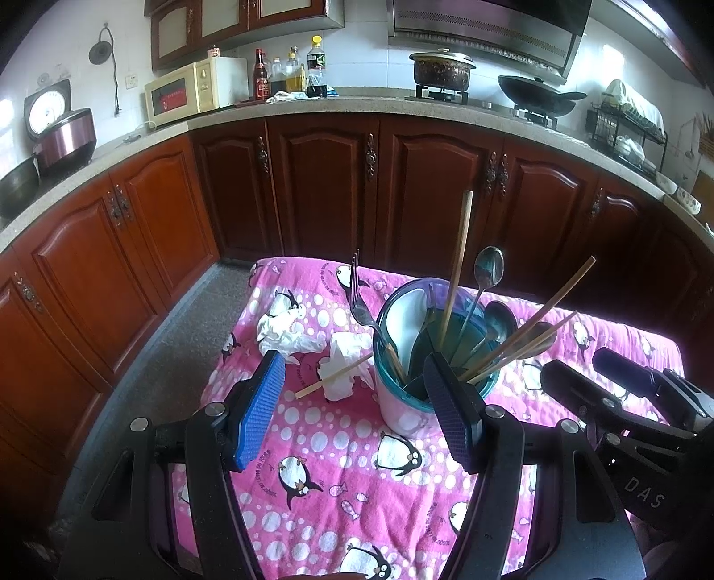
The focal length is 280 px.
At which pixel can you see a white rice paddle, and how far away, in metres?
[408, 321], 0.263 metres

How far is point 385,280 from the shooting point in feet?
1.31

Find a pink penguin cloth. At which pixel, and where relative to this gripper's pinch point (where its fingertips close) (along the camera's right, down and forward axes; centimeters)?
(339, 451), offset (-1.4, 13.8, 13.3)

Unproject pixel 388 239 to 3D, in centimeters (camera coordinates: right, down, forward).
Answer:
(13.5, -20.1, 103.1)

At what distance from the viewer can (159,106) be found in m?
0.92

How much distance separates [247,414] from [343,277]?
0.34 m

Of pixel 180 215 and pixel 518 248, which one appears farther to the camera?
pixel 180 215

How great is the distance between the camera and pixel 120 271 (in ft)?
2.36

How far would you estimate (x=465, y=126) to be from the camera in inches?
26.89

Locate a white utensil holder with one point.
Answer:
(397, 413)

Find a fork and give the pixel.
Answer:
(357, 298)

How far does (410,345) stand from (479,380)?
8.1 centimetres

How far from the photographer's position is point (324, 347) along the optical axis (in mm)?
340

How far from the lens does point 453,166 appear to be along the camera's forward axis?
2.566 feet

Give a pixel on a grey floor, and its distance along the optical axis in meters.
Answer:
(179, 357), 0.940 meters

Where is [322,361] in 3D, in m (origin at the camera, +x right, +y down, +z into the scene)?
(-0.040, 0.090, 0.346)

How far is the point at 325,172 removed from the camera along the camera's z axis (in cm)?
90.5

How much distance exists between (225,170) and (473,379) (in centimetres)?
113.7

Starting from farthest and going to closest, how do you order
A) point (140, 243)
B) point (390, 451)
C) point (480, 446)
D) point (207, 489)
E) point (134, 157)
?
point (140, 243)
point (134, 157)
point (390, 451)
point (480, 446)
point (207, 489)

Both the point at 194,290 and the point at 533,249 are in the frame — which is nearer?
the point at 533,249

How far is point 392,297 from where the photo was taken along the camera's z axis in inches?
9.71

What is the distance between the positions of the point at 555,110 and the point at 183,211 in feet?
5.11
